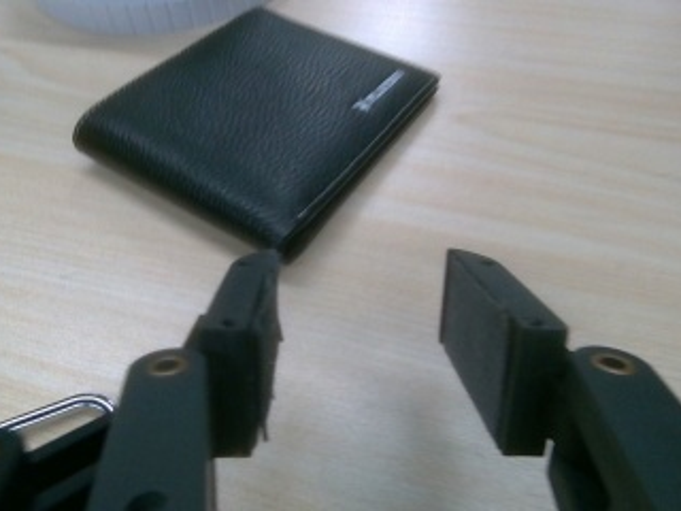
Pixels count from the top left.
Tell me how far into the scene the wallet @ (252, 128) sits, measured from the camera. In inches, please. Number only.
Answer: 6.5
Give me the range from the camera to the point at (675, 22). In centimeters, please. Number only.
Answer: 23.5
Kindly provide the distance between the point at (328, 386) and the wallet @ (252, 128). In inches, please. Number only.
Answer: 3.7
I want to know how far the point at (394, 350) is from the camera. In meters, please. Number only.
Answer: 0.130
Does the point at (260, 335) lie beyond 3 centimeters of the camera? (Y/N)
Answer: Y.
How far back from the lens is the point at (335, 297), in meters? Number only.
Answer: 0.141
